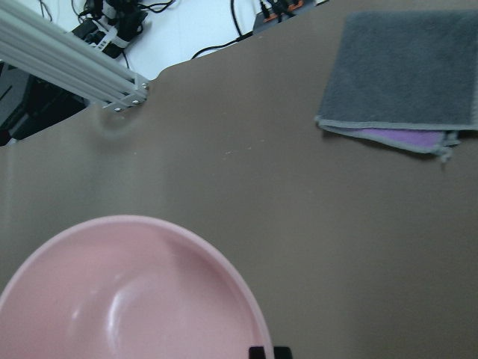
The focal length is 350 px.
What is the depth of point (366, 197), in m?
0.31
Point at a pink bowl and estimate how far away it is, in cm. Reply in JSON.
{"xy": [120, 287], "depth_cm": 19.6}
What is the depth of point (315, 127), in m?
0.35
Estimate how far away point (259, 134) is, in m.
0.38
